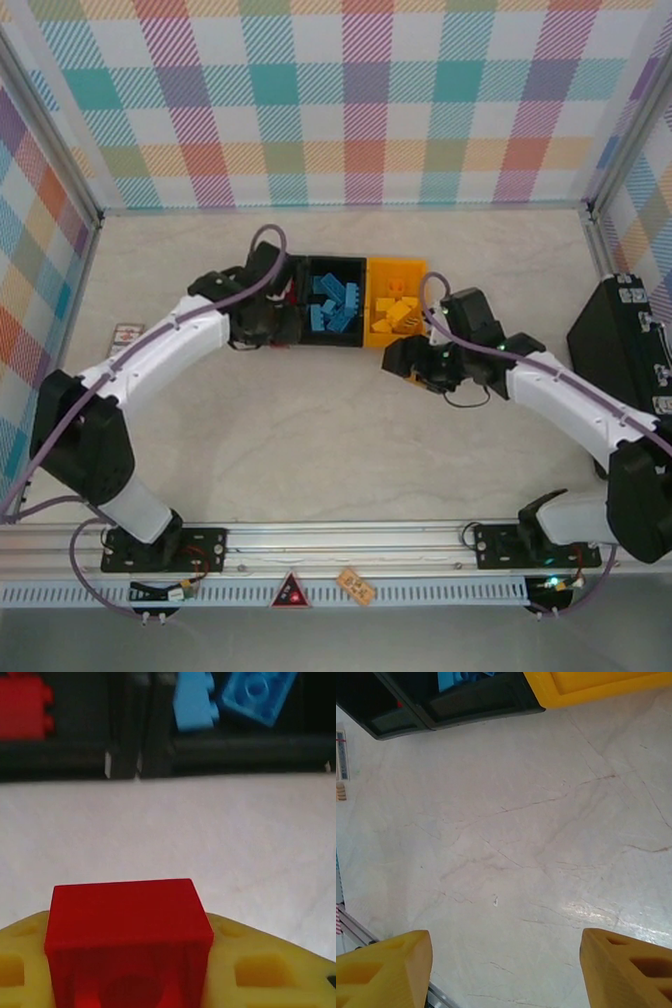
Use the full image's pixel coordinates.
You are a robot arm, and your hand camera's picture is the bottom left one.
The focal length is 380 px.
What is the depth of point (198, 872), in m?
0.234
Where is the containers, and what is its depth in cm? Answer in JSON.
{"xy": [132, 761], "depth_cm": 18.3}
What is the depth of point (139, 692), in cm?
15.2
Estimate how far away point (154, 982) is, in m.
0.073
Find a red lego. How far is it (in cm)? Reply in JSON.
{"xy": [124, 933], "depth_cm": 6.9}
